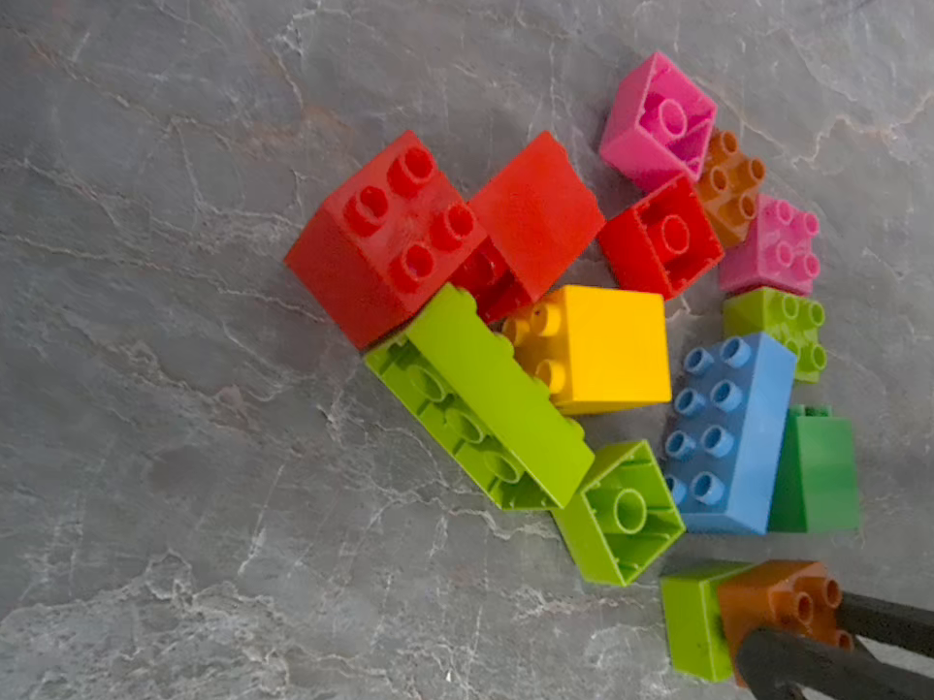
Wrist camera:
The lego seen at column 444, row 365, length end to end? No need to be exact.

~6 centimetres

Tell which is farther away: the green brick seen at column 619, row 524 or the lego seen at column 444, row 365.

The green brick

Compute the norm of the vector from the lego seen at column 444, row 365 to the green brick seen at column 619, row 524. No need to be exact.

~8 centimetres

